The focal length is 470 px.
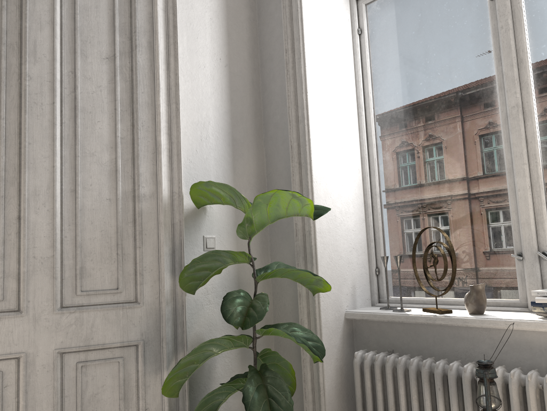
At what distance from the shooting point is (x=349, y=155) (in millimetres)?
2807

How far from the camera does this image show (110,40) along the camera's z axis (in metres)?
2.34

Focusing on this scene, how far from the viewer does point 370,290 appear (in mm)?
2798

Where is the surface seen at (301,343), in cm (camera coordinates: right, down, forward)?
(12, 56, 197)

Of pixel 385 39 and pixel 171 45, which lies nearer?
pixel 171 45

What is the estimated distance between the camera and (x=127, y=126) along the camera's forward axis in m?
2.32

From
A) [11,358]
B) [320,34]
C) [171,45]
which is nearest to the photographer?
[11,358]

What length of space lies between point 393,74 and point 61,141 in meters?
1.86

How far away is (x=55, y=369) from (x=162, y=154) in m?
1.08

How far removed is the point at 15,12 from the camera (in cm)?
220

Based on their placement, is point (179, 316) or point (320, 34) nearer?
point (179, 316)

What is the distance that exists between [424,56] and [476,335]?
1518 mm

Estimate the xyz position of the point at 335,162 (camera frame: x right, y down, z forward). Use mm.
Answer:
(356, -269, 2708)

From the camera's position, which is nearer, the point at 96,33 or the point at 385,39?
the point at 96,33

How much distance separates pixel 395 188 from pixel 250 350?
1.24 metres

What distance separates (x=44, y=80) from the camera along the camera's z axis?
2.19 meters

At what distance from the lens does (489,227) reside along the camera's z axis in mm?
2369

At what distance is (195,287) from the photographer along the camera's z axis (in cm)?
222

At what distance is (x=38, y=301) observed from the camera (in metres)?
2.07

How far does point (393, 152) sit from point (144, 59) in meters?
1.47

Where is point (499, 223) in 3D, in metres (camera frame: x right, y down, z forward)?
(1.11, 0.07, 2.33)

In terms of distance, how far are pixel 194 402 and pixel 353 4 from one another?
249 centimetres

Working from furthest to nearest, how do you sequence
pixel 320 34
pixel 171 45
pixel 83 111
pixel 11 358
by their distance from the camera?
pixel 320 34 > pixel 171 45 > pixel 83 111 > pixel 11 358
